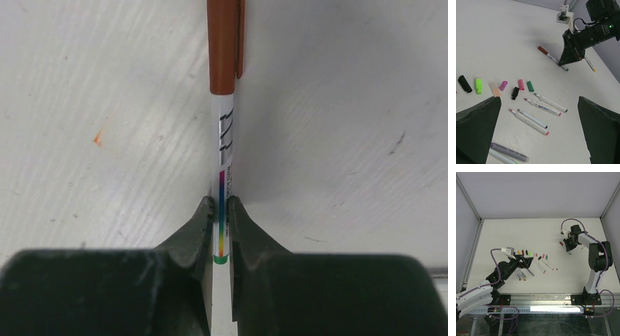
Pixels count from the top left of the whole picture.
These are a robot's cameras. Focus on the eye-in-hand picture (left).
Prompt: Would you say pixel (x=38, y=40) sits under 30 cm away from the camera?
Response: Yep.

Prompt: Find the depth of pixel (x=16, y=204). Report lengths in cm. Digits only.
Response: 16.7

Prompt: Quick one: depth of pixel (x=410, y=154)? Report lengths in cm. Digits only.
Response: 13.1

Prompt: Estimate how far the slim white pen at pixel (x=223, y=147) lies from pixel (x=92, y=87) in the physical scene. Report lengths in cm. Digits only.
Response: 6.9

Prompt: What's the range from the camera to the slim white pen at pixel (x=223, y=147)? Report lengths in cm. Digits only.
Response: 13.2

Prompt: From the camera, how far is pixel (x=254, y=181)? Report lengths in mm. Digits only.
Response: 145

